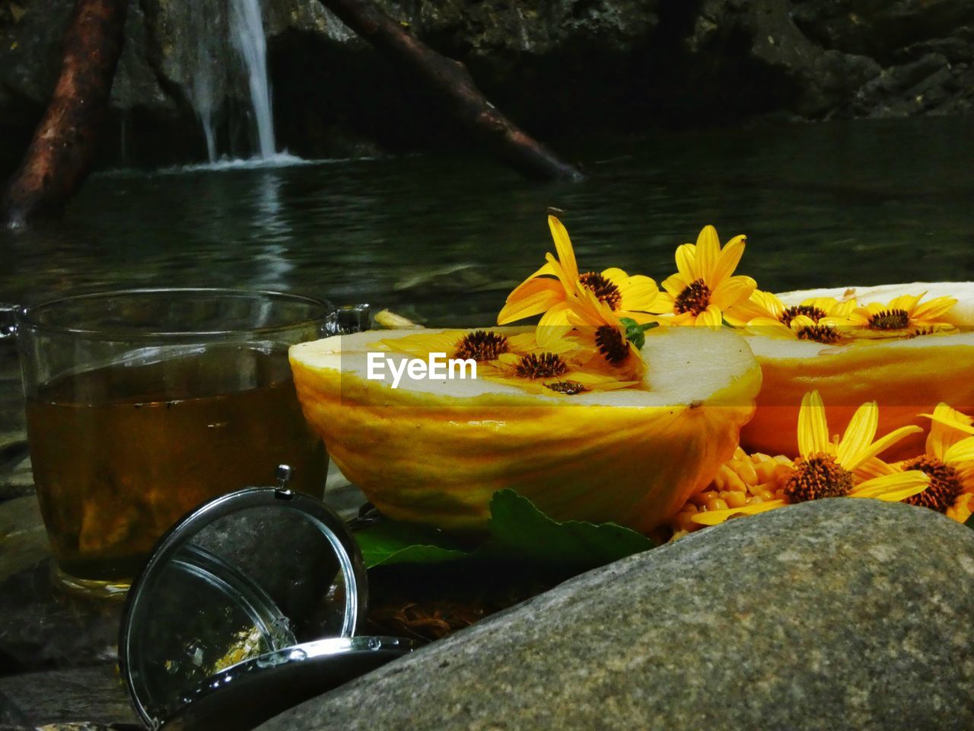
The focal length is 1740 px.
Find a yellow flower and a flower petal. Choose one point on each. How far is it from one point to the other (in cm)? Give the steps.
Yellow flower: pixel (832, 465), depth ~ 47.5 cm
Flower petal: pixel (734, 512), depth ~ 46.9 cm
Difference in the image plane ~ 3.0 cm
Depth difference = 47.5 - 46.9 = 0.6 cm
Distance = sqrt(difference in the image plane**2 + depth difference**2) = sqrt(3.0**2 + 0.6**2) = 3.1 cm
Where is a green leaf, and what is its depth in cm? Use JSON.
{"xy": [504, 539], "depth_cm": 45.1}
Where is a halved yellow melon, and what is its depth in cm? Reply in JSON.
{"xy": [532, 432], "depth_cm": 45.4}
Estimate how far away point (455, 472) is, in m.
0.46
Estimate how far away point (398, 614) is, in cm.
46.6
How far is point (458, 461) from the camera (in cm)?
46.0
